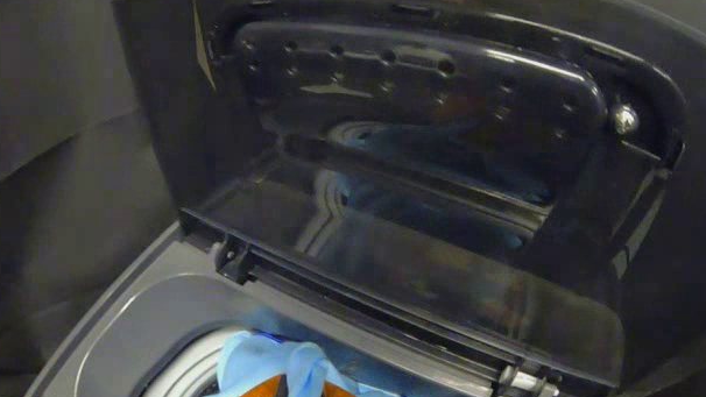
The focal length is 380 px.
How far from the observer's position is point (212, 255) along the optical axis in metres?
0.270

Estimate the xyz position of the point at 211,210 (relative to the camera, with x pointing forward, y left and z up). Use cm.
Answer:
(25.9, 10.2, -0.9)

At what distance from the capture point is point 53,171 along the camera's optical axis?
1.536 ft

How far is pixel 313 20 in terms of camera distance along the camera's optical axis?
0.124m

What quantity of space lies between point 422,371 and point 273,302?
11.3 centimetres

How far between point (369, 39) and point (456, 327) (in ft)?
0.596

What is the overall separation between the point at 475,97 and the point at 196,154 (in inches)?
6.95

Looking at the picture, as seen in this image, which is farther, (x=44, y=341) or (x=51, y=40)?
(x=44, y=341)

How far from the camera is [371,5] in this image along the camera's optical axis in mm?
111

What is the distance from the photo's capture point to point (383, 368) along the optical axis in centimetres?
21.8

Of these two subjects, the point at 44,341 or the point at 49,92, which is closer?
the point at 49,92

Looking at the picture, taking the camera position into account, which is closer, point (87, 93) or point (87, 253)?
point (87, 93)

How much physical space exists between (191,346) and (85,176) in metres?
0.431

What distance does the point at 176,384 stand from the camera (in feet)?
0.848

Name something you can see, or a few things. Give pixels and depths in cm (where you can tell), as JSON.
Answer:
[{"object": "light blue cloth", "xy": [299, 375]}, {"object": "lid", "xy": [416, 148]}, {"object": "washing machine", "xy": [101, 357], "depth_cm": 21.1}]

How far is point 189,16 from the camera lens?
5.70 inches

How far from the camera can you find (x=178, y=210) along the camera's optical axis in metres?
0.272

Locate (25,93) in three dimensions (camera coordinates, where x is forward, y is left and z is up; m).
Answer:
(0.380, 0.486, 0.200)
